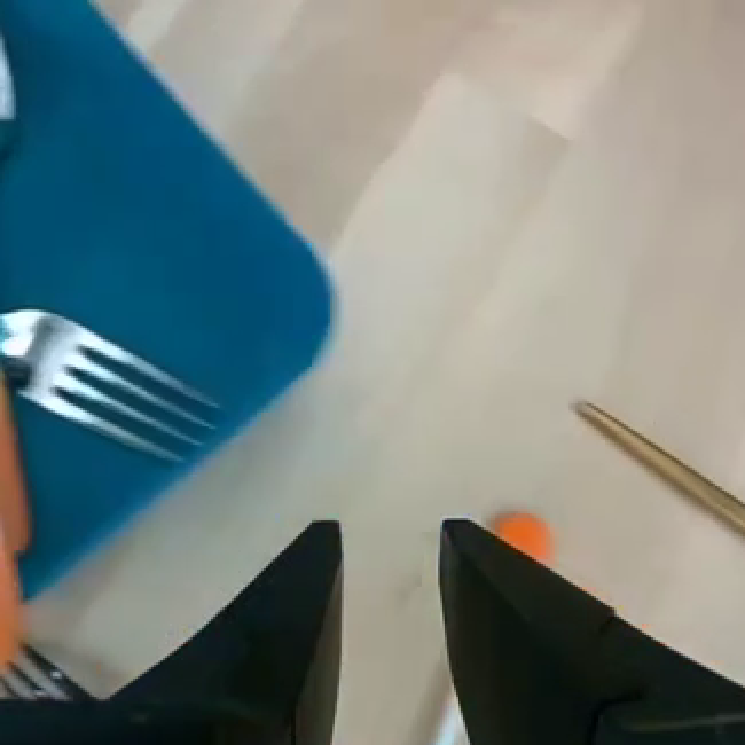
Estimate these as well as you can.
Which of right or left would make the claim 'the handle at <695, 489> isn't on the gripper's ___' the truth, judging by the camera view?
Left
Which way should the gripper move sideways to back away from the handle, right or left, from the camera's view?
Left
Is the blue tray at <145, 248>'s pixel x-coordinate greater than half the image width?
No
